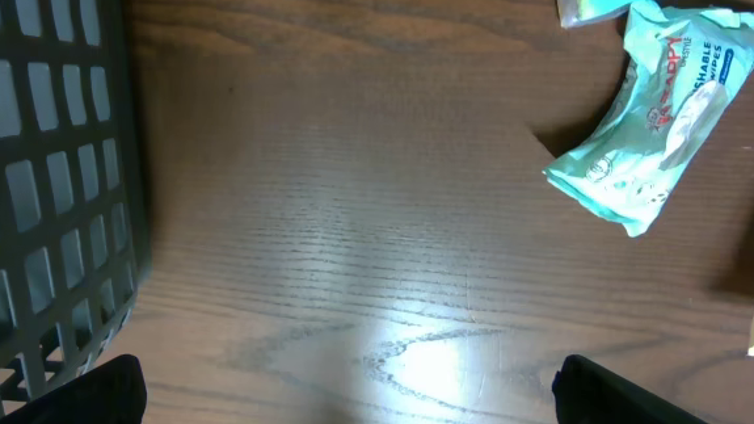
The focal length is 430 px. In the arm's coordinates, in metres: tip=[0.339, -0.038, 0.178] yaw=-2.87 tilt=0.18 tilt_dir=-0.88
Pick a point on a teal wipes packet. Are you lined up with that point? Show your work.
Teal wipes packet: pixel (693, 47)
Spot straight below the gripper: (366, 198)
Gap right in the image ≈ 0.153 m
Gap up in the image ≈ 0.086 m
Image right, in the arm's axes = (cos(yaw), sin(yaw)) = (cos(-2.87), sin(-2.87)) = (-0.963, -0.268)
Image up, in the arm's axes = (-sin(yaw), cos(yaw)) = (0.268, -0.963)
Move = gap right * image right + gap up * image up = 0.153 * (-0.963, -0.268) + 0.086 * (0.268, -0.963) = (-0.124, -0.124) m
Goal = tip + move = (0.339, -0.038) + (-0.124, -0.124) = (0.215, -0.162) m
Length of the move = sqrt((-0.124)^2 + (-0.124)^2) = 0.175 m
Lined up (within 0.02 m)? 0.175 >= 0.02, so no
